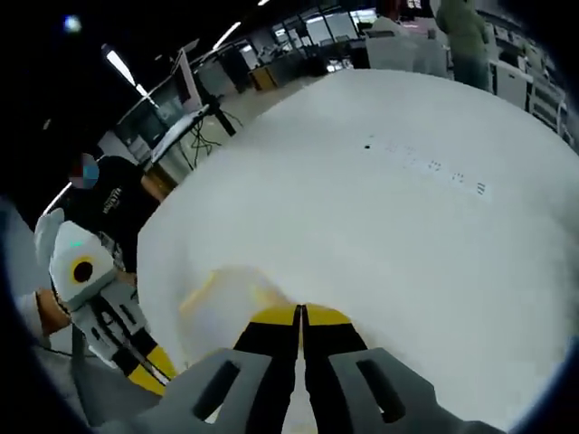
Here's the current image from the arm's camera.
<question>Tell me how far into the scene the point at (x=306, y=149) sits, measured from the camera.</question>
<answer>Somewhere near 15 inches.</answer>
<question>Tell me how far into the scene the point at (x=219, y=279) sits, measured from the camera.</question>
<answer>Somewhere near 11 inches.</answer>
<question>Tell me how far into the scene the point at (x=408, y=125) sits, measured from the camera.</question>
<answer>Somewhere near 12 inches.</answer>
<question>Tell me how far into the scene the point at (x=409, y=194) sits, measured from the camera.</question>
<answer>Somewhere near 9 inches.</answer>
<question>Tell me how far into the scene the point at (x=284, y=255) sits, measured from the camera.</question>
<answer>Somewhere near 10 inches.</answer>
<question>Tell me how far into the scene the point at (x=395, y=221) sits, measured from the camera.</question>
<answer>Somewhere near 9 inches.</answer>
